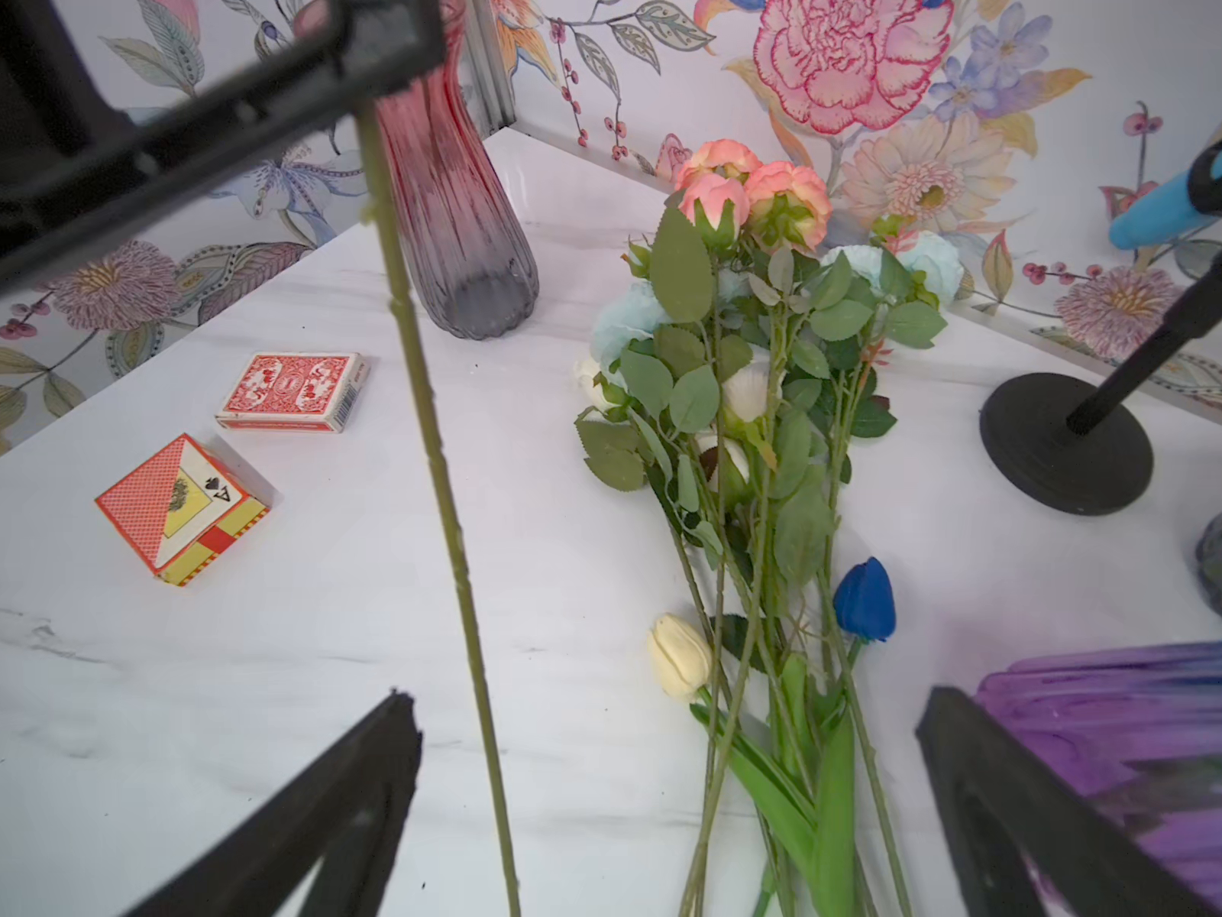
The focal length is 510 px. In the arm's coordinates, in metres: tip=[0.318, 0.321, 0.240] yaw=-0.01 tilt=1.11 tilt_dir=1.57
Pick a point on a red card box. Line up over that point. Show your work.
Red card box: pixel (292, 391)
Spot straight below the gripper: (675, 810)
Offset right in the image ~ -0.306 m
Offset up in the image ~ 0.256 m
Image right, in the arm's axes = (cos(yaw), sin(yaw)) = (cos(-0.01), sin(-0.01)) = (1.000, -0.010)
Image up, in the arm's axes = (-sin(yaw), cos(yaw)) = (0.010, 1.000)
Move = offset right * image right + offset up * image up = -0.306 * (1.000, -0.010) + 0.256 * (0.010, 1.000) = (-0.303, 0.259) m
Target = tip + move = (0.318, 0.321) + (-0.303, 0.259) = (0.015, 0.580) m
Distance to move = sqrt((-0.303)**2 + 0.259**2) = 0.399 m
Lined up before the move (within 0.02 m)? 0.399 >= 0.02, so no
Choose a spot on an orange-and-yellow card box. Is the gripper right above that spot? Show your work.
Orange-and-yellow card box: pixel (181, 510)
Spot straight below the gripper: (675, 810)
Offset right in the image ~ -0.340 m
Offset up in the image ~ 0.156 m
Image right, in the arm's axes = (cos(yaw), sin(yaw)) = (cos(-0.01), sin(-0.01)) = (1.000, -0.010)
Image up, in the arm's axes = (-sin(yaw), cos(yaw)) = (0.010, 1.000)
Move = offset right * image right + offset up * image up = -0.340 * (1.000, -0.010) + 0.156 * (0.010, 1.000) = (-0.338, 0.159) m
Target = tip + move = (0.318, 0.321) + (-0.338, 0.159) = (-0.020, 0.480) m
Distance to move = sqrt((-0.338)**2 + 0.159**2) = 0.374 m
Lined up (within 0.02 m)? 0.374 >= 0.02, so no
